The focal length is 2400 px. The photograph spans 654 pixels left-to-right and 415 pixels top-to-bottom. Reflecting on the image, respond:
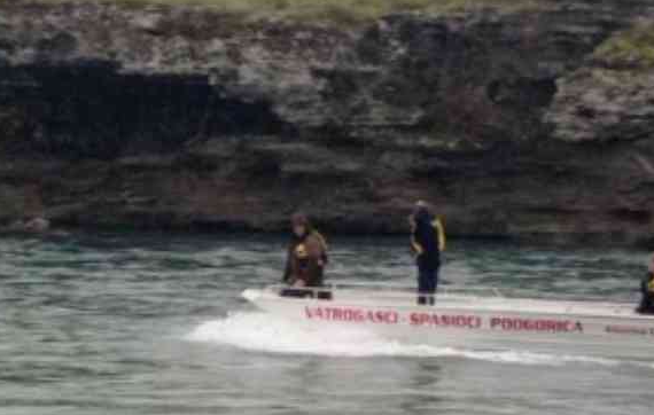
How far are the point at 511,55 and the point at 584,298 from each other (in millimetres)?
18642

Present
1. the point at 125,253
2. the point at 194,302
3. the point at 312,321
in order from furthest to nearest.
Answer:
the point at 125,253 > the point at 194,302 > the point at 312,321

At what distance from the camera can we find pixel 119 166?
5913 centimetres

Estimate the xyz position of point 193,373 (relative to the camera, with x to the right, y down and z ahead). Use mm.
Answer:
(-1771, 2197, 31848)

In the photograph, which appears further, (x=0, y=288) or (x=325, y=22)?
(x=325, y=22)

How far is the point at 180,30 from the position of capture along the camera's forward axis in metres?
60.1

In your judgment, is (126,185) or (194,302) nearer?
(194,302)

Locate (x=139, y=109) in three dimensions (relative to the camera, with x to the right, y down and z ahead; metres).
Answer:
(-4.68, -2.45, 59.94)

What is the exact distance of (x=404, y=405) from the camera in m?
29.1

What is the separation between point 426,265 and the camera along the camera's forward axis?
35.9 metres

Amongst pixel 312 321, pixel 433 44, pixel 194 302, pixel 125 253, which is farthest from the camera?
pixel 433 44

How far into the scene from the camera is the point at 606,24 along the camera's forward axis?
59.2 meters

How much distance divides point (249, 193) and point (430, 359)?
24544 mm

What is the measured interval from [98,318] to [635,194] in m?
20.7

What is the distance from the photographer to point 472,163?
57212 millimetres

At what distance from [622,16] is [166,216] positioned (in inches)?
486

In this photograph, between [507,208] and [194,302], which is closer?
[194,302]

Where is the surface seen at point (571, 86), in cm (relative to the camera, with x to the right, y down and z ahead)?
(588, -290, 5764)

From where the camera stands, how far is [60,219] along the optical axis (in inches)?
2273

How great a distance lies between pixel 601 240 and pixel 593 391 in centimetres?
2466

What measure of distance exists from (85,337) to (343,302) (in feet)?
13.0

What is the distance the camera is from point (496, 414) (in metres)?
28.5

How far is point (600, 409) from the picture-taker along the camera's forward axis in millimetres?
29074
